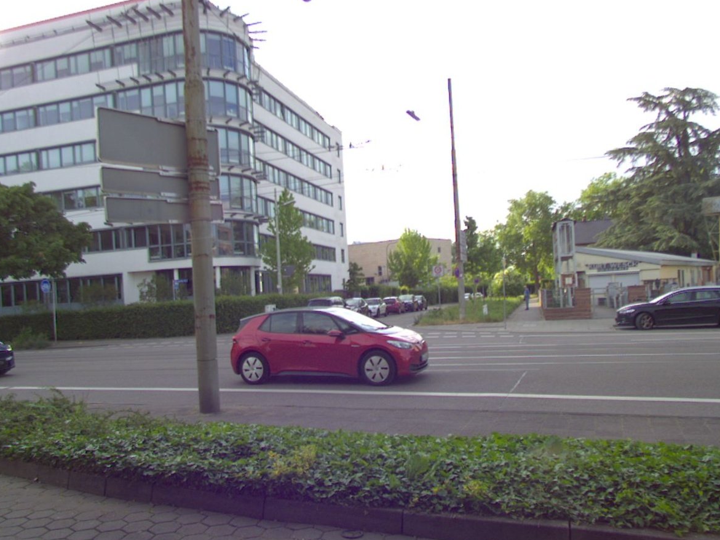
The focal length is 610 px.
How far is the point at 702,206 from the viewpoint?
6975 centimetres

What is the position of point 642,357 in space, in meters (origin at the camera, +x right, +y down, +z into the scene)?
(6.42, 1.94, 14.23)

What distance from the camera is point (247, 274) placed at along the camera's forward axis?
43.4 metres

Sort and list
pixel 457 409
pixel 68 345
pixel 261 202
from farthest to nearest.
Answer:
pixel 261 202, pixel 68 345, pixel 457 409

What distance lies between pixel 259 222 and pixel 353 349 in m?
33.7

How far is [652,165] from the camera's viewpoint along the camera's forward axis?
7335 centimetres

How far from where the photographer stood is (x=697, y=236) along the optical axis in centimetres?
6886

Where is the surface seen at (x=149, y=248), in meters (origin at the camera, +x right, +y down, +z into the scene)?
(-14.43, -1.45, 41.46)

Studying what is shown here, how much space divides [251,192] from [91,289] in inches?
493

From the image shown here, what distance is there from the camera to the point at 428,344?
68.5ft

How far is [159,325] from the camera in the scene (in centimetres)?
3180

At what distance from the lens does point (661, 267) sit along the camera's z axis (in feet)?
135

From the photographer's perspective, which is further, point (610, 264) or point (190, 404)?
point (610, 264)

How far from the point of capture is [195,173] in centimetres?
917

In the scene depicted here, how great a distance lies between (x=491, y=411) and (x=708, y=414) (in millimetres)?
2794

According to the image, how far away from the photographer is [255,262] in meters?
43.2

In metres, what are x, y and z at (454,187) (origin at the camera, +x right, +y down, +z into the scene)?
(4.67, -3.93, 31.01)

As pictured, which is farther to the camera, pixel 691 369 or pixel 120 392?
pixel 120 392

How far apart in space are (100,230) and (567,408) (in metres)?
40.1

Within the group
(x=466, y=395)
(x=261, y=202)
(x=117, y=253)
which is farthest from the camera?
(x=261, y=202)

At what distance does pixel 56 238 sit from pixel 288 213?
50.6ft

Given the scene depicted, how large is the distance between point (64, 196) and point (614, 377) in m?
44.0

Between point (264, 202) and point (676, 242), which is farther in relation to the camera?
point (676, 242)
